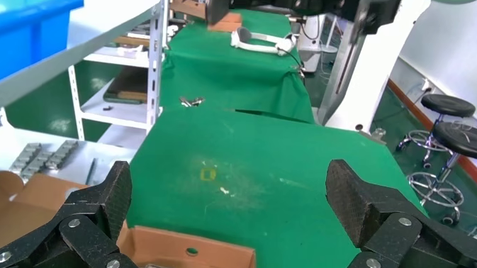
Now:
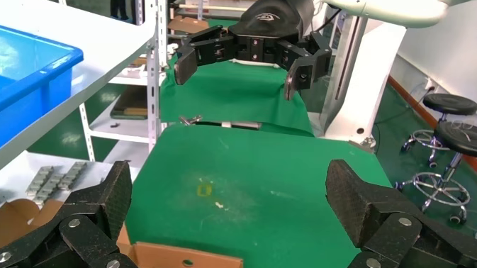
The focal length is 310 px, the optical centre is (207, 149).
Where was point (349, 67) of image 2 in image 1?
[352, 63]
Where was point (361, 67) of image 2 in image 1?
[365, 61]
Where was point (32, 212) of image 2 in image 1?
[15, 187]
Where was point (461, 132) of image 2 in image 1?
[461, 133]
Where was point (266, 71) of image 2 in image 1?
[270, 58]
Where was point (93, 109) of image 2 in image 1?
[85, 92]
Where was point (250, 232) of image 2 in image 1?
[259, 221]
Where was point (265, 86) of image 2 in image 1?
[268, 74]
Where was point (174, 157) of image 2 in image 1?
[175, 138]
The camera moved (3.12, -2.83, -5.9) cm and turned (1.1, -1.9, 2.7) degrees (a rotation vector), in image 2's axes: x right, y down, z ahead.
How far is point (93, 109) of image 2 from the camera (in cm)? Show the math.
In image 1: (85, 92)
Lens distortion: small
Corrected for the turn = (85, 92) rotated by (-1.1, 1.9, -2.7) degrees = (95, 104)
Shift in y = 104 - 109 = -5 px, too small to triangulate
Estimated depth ≈ 256.8 cm
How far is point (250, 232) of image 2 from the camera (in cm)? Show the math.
In image 1: (259, 221)
Lens distortion: small
Corrected for the turn = (259, 221) rotated by (-1.1, 1.9, -2.7) degrees = (273, 225)
Shift in x = 273 - 250 = 23 px
Pixels from centre = 273 - 207 = 66 px
Depth = (focal length × move right - pixels from centre × move ahead) / shift = (310 × 3.12 - 66 × (-5.9)) / 23 = (967.2 - (-389.4)) / 23 = 1356.6 / 23 = 59.0 cm
